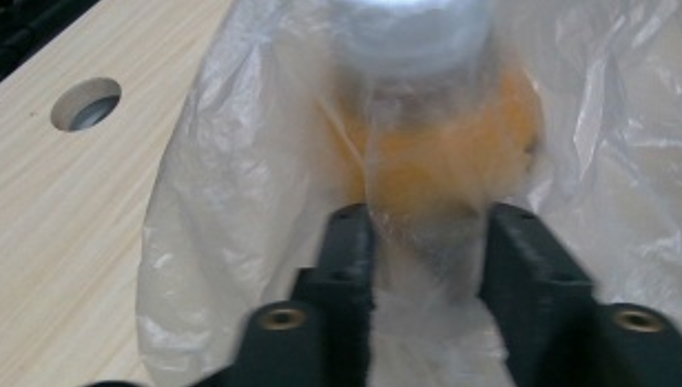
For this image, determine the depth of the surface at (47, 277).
0.274 m.
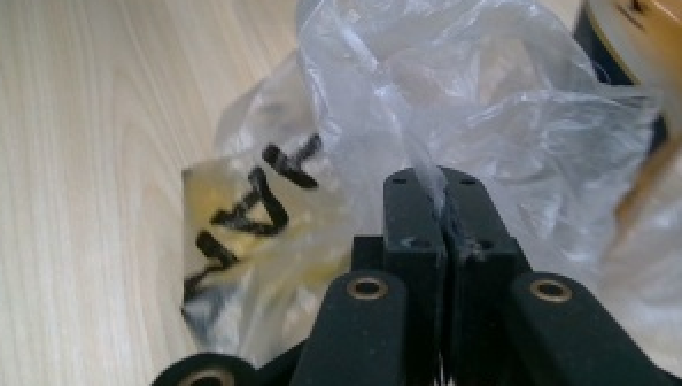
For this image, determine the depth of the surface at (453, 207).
0.090 m.
